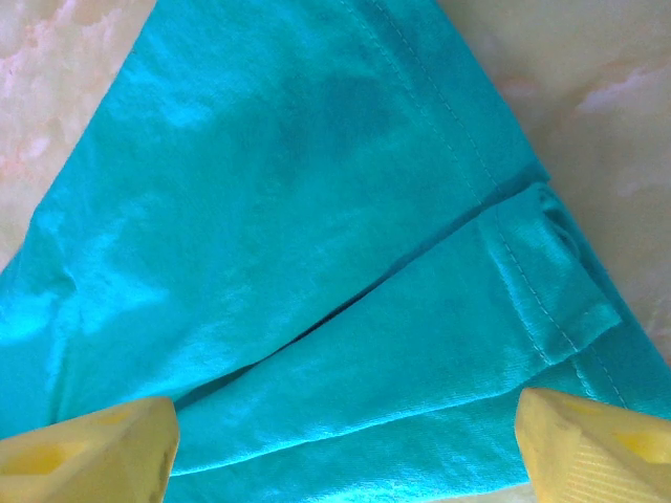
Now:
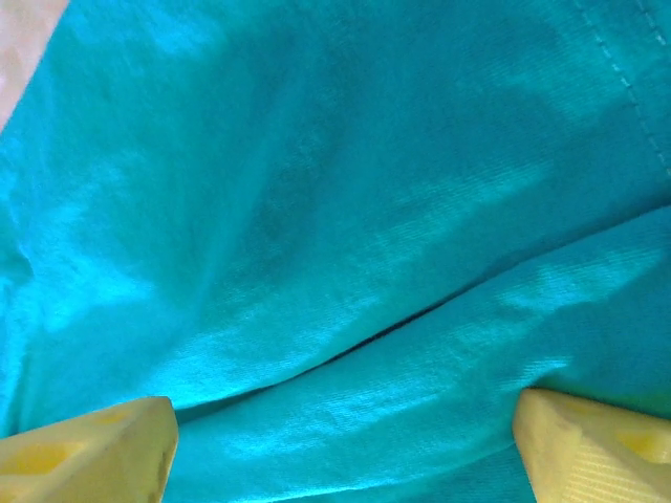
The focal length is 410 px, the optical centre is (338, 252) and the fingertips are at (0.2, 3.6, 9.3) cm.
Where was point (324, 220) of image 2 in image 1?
[285, 238]
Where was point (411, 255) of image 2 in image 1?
[340, 259]
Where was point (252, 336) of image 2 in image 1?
[240, 324]
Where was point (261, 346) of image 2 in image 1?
[246, 331]
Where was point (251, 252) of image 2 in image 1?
[237, 263]
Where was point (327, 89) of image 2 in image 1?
[282, 151]
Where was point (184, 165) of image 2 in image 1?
[188, 203]
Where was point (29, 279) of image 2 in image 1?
[72, 293]
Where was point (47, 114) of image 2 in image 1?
[89, 169]
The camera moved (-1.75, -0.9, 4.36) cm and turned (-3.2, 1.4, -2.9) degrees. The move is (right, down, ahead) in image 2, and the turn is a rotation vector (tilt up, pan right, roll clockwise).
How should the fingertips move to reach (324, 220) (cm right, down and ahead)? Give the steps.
In image 1: (285, 238)
Lens distortion: small
Corrected for the turn = (285, 238) rotated by (3.2, -1.4, 2.9) degrees = (276, 212)
Parallax in x = 276 - 324 = -48 px
Pixels from centre = 276 - 338 = -62 px
Depth = (focal length * move right - pixels from centre * move ahead) / parallax = (410 * (-1.75) - (-62) * 4.36) / (-48) = (-717.5 - (-270.32)) / (-48) = -447.18 / (-48) = 9.3 cm
Right of the camera = (x - centre x) * depth / focal length = (324 - 338) * 9.3 / 410 = -0.3 cm
Down from the camera = (y - centre y) * depth / focal length = (220 - 252) * 9.3 / 410 = -0.7 cm
From the fingertips = (right, down, depth) - fingertips = (-0.3, -0.7, 9.3) - (0.2, 3.6, 9.3) = (-0.5, -4.3, 0.0) cm
Would closing now pinch that exact spot? no
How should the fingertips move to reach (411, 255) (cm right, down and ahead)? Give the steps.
In image 1: (340, 259)
Lens distortion: small
Corrected for the turn = (340, 259) rotated by (3.2, -1.4, 2.9) degrees = (330, 236)
Parallax in x = 330 - 411 = -81 px
Pixels from centre = 330 - 338 = -8 px
Depth = (focal length * move right - pixels from centre * move ahead) / parallax = (410 * (-1.75) - (-8) * 4.36) / (-81) = (-717.5 - (-34.88)) / (-81) = -682.62 / (-81) = 8.4 cm
Right of the camera = (x - centre x) * depth / focal length = (411 - 338) * 8.4 / 410 = 1.5 cm
Down from the camera = (y - centre y) * depth / focal length = (255 - 252) * 8.4 / 410 = 0.1 cm
From the fingertips = (right, down, depth) - fingertips = (1.5, 0.1, 8.4) - (0.2, 3.6, 9.3) = (1.3, -3.5, -0.9) cm
Would closing now pinch that exact spot? no
